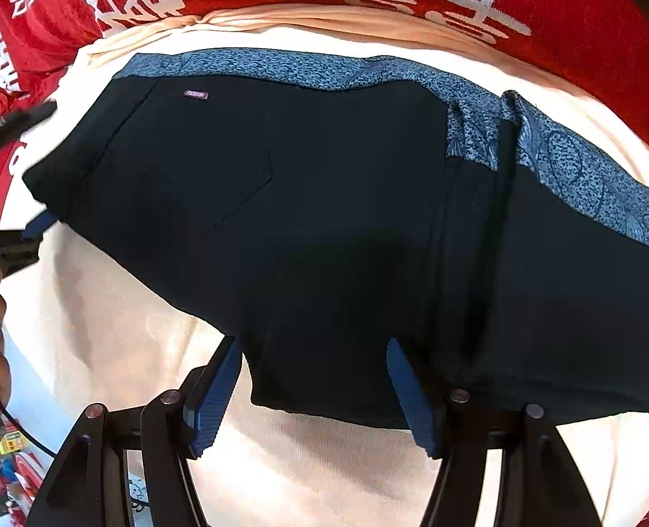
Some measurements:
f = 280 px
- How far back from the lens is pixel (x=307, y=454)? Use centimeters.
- 12.8 cm
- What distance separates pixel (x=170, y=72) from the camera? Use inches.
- 6.9 in
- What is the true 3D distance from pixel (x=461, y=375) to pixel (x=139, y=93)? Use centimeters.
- 30.8 cm
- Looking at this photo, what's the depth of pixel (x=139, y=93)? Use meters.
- 0.172 m
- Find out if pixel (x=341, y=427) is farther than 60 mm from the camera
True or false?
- true
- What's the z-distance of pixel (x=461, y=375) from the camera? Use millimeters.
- 111 mm
